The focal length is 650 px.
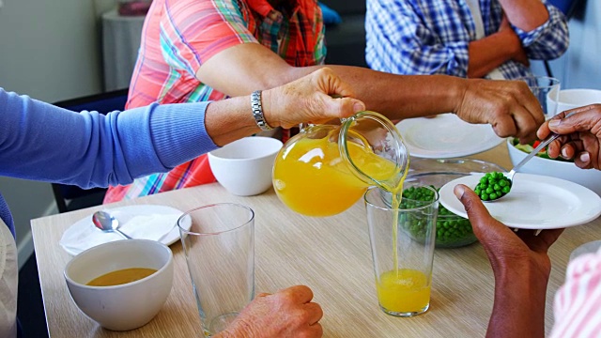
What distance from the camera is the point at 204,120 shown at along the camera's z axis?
113cm

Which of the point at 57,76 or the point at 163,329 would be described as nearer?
the point at 163,329

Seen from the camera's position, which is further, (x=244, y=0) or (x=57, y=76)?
(x=57, y=76)

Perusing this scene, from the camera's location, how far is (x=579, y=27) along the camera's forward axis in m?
3.16

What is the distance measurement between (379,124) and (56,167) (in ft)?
1.93

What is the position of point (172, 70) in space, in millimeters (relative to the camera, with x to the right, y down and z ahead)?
(-299, -229, 1510)

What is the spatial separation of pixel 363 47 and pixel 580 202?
110 inches

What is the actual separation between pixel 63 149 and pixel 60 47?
2.04 metres

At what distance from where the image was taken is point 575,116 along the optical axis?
1.14 metres

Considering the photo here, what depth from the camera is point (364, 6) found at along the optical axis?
162 inches

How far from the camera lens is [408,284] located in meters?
0.89

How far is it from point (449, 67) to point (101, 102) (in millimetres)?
1033

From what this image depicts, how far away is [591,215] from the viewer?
94 centimetres

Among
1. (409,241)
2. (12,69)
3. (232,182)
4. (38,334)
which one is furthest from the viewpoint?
(12,69)

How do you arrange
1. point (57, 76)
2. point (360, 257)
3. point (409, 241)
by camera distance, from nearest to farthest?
point (409, 241), point (360, 257), point (57, 76)

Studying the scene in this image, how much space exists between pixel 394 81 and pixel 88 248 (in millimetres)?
681

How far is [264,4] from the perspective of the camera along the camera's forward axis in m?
1.50

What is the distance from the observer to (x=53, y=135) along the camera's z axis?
1.10 meters

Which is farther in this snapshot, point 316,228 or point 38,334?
point 38,334

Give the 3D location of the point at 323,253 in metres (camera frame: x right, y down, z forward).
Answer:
(0.04, 0.14, 1.07)

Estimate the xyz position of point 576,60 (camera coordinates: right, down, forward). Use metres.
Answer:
(1.39, -0.55, 3.25)

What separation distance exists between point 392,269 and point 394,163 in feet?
0.49

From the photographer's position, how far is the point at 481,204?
889mm
